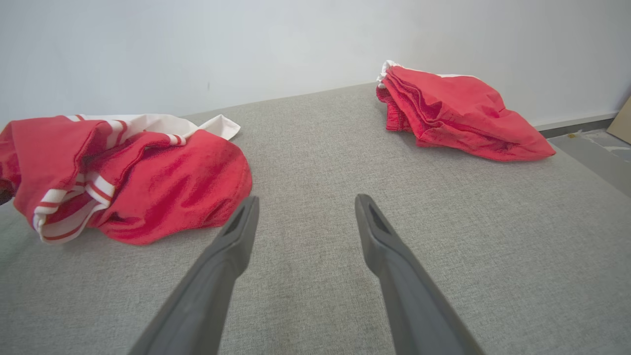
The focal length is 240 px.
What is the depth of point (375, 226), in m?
0.09
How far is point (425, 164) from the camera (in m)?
0.24
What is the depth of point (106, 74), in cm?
49.7
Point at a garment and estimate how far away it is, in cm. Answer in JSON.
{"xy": [147, 183], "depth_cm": 18.4}
